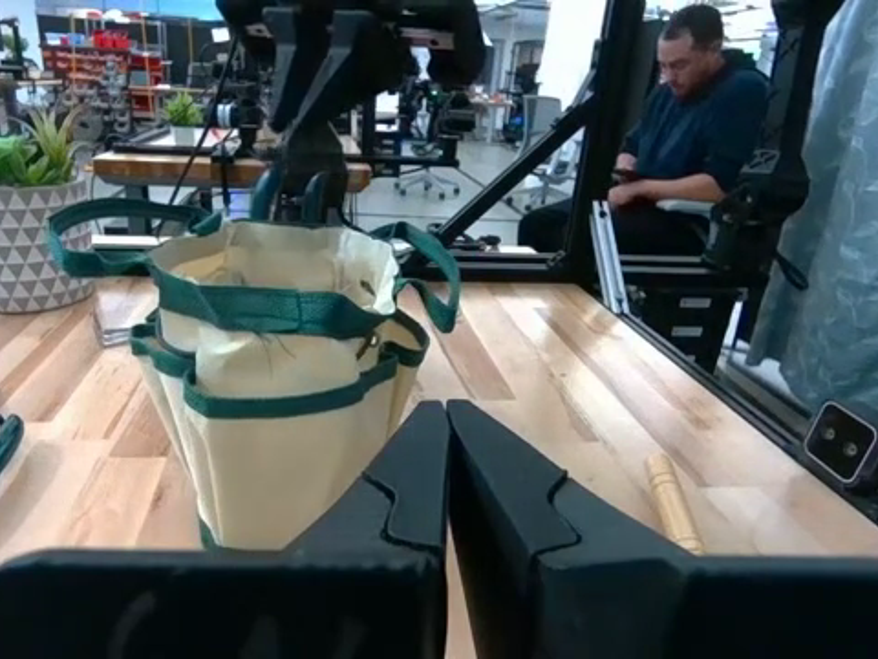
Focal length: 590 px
how far sideways is the gardening bag near (x=280, y=346) from the tool tip
(in mm) Roughly is fine. Maybe 56 mm left.
Question for the scene: gripper goes 220 mm ahead in its facing direction — is the gardening bag near (x=280, y=346) still beyond it? nope
